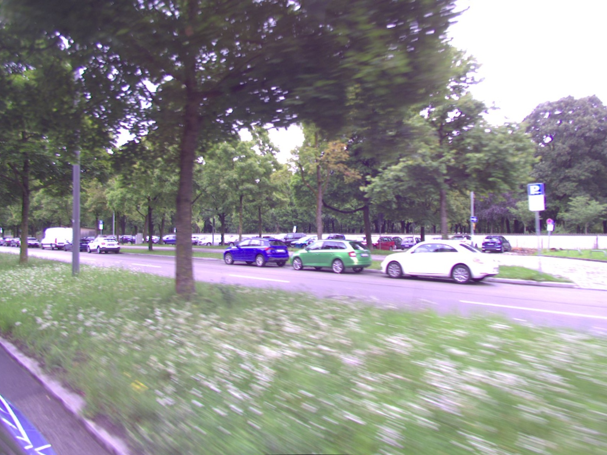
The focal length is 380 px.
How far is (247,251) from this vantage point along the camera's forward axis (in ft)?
67.2

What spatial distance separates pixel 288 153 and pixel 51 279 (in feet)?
44.5

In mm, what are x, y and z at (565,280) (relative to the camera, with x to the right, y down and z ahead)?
(8952, 1775, 12739)

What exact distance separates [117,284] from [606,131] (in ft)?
189

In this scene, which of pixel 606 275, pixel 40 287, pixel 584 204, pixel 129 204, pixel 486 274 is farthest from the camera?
pixel 584 204

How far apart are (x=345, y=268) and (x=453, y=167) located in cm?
672

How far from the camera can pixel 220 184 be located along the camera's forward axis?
94.2ft

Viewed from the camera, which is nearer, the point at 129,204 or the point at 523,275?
the point at 523,275

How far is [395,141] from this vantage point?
533 centimetres

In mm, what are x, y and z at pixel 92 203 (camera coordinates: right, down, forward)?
(-21995, -2436, 40041)

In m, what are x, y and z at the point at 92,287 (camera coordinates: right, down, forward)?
(-4.95, 1.39, 9.02)

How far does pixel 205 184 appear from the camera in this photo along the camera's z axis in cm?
2812

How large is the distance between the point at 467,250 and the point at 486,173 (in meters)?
4.61

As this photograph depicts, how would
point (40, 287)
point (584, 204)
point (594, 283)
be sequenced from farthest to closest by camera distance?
1. point (584, 204)
2. point (594, 283)
3. point (40, 287)

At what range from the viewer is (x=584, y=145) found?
46.8 meters

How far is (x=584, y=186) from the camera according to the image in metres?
48.9

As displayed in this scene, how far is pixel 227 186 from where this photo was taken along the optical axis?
24.8 metres

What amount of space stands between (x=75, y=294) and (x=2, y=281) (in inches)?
124

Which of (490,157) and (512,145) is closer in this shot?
(490,157)

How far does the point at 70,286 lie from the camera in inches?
367

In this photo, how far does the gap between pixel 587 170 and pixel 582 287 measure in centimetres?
4485

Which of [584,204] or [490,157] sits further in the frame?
[584,204]

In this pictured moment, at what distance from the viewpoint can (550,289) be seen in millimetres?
12045
